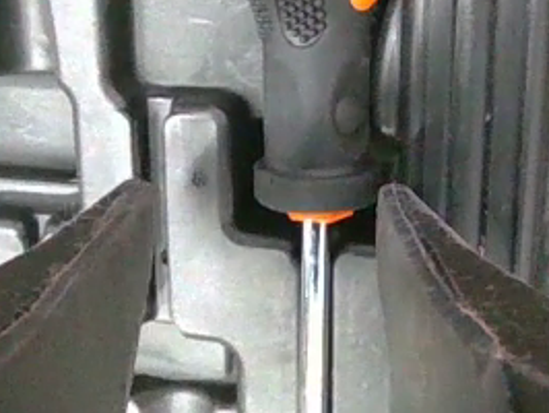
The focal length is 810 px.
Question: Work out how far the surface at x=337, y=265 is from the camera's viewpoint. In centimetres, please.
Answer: Estimated at 16 centimetres.

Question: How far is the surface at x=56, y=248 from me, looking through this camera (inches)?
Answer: Approximately 4 inches.

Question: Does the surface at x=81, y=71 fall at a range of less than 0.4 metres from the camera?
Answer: yes

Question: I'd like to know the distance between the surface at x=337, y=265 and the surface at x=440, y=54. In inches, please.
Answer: Roughly 2 inches.

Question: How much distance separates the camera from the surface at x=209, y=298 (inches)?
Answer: Depth: 7 inches.

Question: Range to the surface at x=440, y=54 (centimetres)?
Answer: Maybe 14 centimetres.

